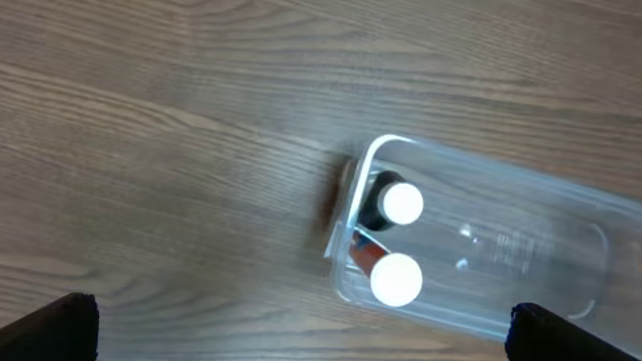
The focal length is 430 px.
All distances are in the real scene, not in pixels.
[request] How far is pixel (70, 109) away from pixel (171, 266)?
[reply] 0.171 m
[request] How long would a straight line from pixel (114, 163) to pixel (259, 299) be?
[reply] Estimated: 0.185 m.
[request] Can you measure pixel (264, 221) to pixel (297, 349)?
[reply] ~0.127 m
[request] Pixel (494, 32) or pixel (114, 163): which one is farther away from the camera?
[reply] That would be pixel (494, 32).
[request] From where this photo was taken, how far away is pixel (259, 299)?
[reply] Approximately 0.408 m.
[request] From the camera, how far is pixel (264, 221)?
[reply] That's 0.408 m.
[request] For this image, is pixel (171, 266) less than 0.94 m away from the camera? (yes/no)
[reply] Yes.
